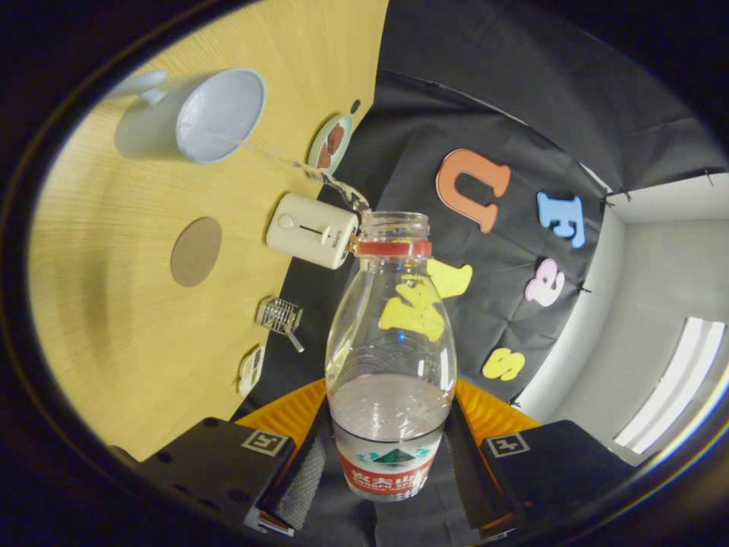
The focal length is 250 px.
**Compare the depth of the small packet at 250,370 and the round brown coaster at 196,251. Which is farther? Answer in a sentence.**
In terms of distance to the camera, between the small packet at 250,370 and the round brown coaster at 196,251 the larger belongs to the small packet.

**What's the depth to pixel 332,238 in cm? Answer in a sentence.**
The camera is separated from pixel 332,238 by 45.0 cm.

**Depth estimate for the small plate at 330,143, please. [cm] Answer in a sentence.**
The range from the camera to the small plate at 330,143 is 50.7 cm.

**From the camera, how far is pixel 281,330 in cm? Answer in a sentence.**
In camera coordinates, pixel 281,330 has a depth of 58.6 cm.

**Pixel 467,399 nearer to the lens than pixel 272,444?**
no

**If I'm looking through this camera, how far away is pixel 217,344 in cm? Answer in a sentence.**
Pixel 217,344 has a depth from the camera of 38.3 cm.

